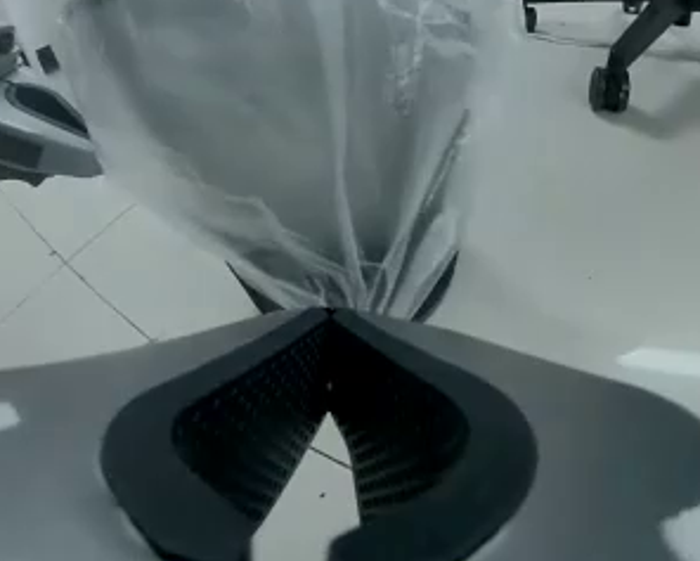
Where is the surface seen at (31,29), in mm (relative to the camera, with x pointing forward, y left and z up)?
(1219, 1816, 1216)

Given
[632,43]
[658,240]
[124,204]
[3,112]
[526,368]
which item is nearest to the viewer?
[526,368]

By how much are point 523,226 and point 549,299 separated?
0.268 ft

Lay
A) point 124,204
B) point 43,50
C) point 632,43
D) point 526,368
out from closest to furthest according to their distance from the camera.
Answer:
point 526,368
point 632,43
point 124,204
point 43,50

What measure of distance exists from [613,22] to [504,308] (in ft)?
2.768

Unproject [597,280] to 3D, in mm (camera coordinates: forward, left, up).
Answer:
(275, -203, -12)

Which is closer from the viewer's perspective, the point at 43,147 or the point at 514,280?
the point at 43,147

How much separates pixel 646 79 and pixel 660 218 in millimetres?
349

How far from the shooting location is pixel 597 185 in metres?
0.332

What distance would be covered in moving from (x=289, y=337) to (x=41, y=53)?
2.499m

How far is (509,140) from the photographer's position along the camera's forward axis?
1.324 feet

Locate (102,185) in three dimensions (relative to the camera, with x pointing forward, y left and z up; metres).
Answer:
(0.504, 0.409, 0.129)

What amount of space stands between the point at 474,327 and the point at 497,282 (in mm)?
47

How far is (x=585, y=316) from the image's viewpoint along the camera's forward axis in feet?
0.858

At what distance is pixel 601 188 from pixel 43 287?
0.655 m

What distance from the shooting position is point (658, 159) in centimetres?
33.1

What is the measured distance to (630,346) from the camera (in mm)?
238

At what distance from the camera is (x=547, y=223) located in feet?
1.045

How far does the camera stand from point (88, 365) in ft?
0.235

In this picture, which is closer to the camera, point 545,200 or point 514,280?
point 514,280

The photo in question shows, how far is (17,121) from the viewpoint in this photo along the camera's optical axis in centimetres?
15.7

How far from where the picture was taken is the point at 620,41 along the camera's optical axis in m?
0.324

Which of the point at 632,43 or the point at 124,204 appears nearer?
the point at 632,43
